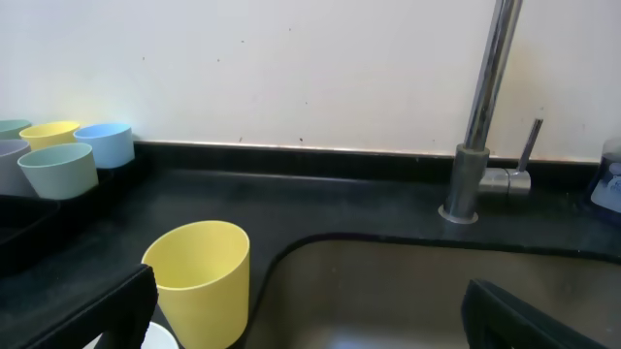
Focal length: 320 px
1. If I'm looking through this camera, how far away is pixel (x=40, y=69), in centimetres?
51.8 centimetres.
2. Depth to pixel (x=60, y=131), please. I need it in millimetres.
506 millimetres.
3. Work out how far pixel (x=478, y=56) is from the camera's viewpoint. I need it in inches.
16.6 inches.
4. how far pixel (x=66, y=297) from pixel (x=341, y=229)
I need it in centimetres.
29.1 centimetres.
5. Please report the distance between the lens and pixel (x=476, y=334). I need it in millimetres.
90 millimetres.
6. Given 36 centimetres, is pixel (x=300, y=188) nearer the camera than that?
No.
